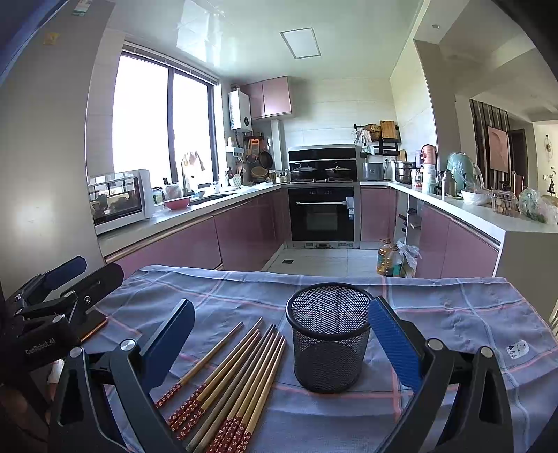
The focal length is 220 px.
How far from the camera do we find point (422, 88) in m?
1.217

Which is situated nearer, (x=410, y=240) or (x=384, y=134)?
(x=410, y=240)

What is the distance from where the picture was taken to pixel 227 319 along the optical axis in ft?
1.092

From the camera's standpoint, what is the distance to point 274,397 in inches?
7.49

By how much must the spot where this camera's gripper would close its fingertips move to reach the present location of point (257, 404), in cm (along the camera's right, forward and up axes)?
(-2.4, 4.9, -13.8)

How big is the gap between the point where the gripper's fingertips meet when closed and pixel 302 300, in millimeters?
102

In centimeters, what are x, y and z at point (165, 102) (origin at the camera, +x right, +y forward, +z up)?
(-105.6, 145.3, 128.0)

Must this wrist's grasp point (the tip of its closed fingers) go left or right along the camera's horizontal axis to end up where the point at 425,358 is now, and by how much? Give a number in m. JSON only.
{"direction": "right", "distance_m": 0.054}

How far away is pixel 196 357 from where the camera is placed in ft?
0.817

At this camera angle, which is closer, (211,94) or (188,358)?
(188,358)

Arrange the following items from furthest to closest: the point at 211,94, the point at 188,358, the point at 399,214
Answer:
the point at 211,94
the point at 399,214
the point at 188,358

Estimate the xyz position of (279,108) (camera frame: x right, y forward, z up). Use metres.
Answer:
(-0.002, 2.418, 1.742)

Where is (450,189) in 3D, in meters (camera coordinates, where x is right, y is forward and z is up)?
(1.051, 0.983, 0.317)

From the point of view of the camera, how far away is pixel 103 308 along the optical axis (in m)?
0.334

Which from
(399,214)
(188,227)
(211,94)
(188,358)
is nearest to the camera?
(188,358)

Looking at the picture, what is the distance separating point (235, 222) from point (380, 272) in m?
1.362

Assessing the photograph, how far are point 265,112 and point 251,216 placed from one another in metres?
1.679

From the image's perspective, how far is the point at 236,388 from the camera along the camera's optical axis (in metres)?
0.200

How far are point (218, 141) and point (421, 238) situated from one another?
230.6 centimetres

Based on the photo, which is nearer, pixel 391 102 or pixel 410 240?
pixel 410 240

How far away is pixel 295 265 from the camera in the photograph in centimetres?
223.0

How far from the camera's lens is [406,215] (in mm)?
1614

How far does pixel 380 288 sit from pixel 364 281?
3.5cm

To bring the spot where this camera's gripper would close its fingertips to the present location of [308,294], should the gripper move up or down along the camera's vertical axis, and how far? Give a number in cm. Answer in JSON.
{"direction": "down", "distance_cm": 2.3}

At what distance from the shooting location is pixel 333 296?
233mm

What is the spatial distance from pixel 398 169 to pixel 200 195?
1931 mm

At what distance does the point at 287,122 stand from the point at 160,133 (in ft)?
6.105
